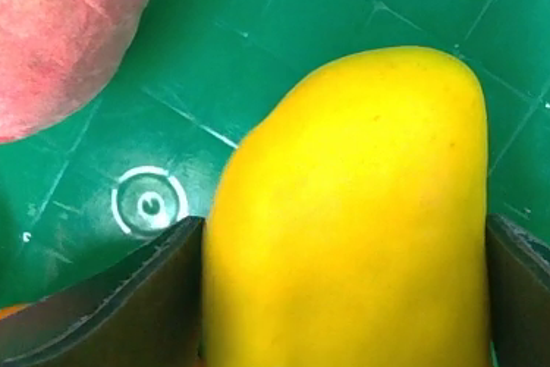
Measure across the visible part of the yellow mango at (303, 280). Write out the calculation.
Actual size ≈ 5.6 cm
Opposite edges: (204, 284), (485, 274)
Apparent size = √((485 − 204)² + (284 − 274)²) = 281 px
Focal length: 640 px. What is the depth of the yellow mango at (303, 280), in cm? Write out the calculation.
Distance from the camera = focal length × actual size / apparent size = 640 × 5.6 / 281 = 12.8 cm
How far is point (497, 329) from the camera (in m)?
0.130
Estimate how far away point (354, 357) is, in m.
0.117
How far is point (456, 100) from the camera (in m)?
0.131
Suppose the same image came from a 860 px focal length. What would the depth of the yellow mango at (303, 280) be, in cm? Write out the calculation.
Distance from the camera = focal length × actual size / apparent size = 860 × 5.6 / 281 = 17.1 cm
